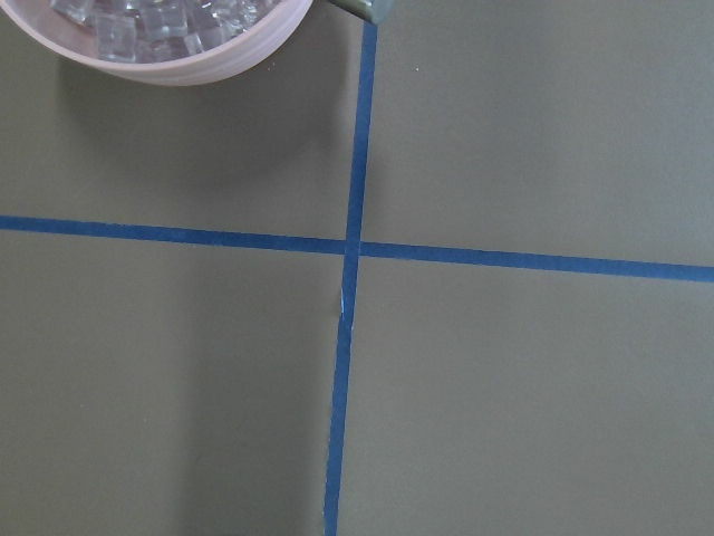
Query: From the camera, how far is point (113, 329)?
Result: 14.1 inches
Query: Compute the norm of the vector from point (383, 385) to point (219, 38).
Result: 9.4 inches
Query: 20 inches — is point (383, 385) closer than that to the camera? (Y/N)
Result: Y
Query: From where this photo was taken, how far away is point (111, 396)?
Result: 14.0 inches
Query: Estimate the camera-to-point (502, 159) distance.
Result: 13.7 inches
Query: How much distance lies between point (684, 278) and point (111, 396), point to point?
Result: 15.6 inches
